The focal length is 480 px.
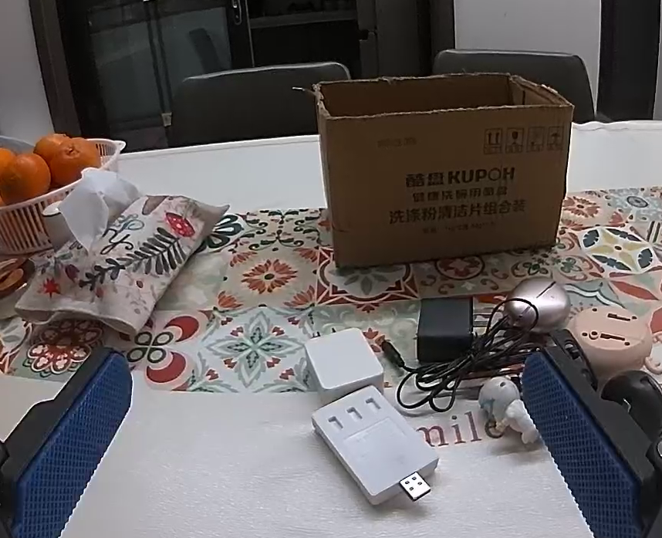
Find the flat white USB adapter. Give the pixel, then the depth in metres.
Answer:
[375, 444], 0.269 metres

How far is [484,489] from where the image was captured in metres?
0.251

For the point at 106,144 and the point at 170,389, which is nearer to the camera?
the point at 170,389

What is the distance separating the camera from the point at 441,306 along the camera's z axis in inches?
13.94

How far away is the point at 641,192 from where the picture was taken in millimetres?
538

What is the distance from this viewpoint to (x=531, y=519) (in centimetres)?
22.8

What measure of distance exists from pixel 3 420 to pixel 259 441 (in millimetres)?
217

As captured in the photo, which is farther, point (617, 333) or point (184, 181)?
point (184, 181)

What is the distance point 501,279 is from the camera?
1.380 feet

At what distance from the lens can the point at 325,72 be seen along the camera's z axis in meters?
0.843

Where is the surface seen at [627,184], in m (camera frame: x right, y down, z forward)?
(0.413, -0.106, 0.560)

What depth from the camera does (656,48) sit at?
2316 millimetres

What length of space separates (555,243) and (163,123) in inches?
65.59

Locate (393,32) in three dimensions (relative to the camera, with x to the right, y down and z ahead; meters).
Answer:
(0.242, -0.898, 1.640)

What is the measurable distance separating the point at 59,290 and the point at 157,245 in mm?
105

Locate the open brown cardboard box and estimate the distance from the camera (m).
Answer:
(444,170), 0.395 m

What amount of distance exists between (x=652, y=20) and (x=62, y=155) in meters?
3.361

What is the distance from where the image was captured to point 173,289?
45.0 cm
